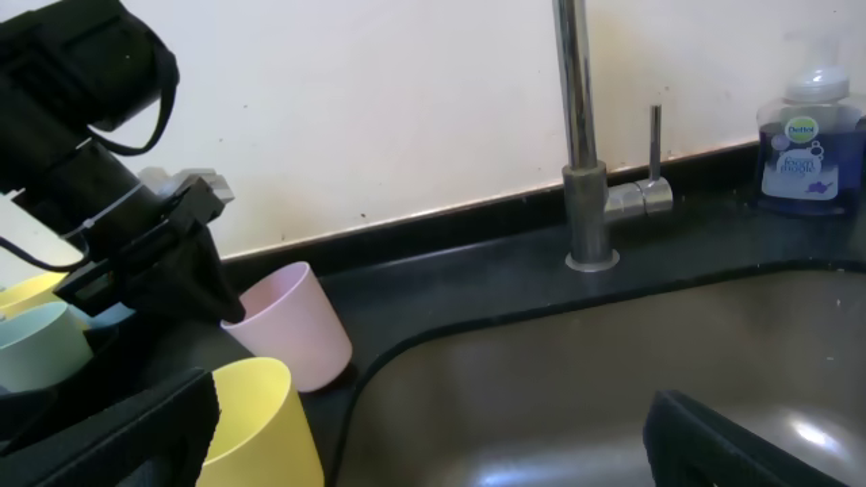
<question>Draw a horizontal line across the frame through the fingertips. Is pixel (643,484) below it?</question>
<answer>Yes.</answer>
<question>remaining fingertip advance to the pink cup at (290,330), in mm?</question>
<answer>Roughly 187 millimeters ahead of the tips.</answer>
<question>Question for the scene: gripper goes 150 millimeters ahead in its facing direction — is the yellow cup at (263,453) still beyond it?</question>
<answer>no</answer>
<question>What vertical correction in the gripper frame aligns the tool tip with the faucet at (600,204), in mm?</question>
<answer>The gripper's vertical error to the faucet at (600,204), expressed in its own frame, is 81 millimeters down.</answer>
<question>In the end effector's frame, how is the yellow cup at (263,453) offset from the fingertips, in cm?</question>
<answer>Move 8.7 centimeters to the left, 12.1 centimeters down and 7.6 centimeters forward.</answer>
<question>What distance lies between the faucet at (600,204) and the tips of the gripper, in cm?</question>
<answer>roughly 35.1 centimeters</answer>
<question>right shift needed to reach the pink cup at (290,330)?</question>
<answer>no</answer>
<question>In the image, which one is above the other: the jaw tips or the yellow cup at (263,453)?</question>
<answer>In the image, the jaw tips are above the yellow cup at (263,453).</answer>
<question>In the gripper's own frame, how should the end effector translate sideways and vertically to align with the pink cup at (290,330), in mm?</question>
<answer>The alignment correction needed for the pink cup at (290,330) in the tool frame is 108 millimeters to the left and 132 millimeters down.</answer>
